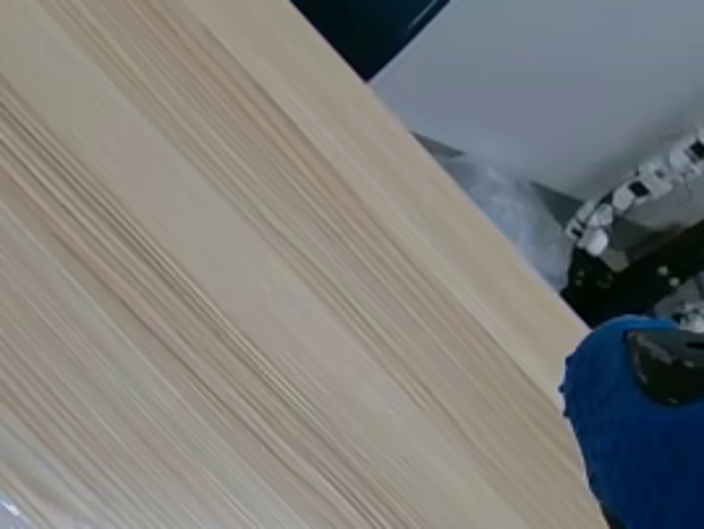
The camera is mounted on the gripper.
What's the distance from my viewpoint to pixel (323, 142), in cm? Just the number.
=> 53.4
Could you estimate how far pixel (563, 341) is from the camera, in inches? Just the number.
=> 23.0
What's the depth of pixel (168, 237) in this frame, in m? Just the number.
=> 0.435
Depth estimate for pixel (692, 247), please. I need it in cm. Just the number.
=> 190.4
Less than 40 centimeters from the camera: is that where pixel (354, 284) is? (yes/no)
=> No
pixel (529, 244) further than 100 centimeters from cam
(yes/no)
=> Yes
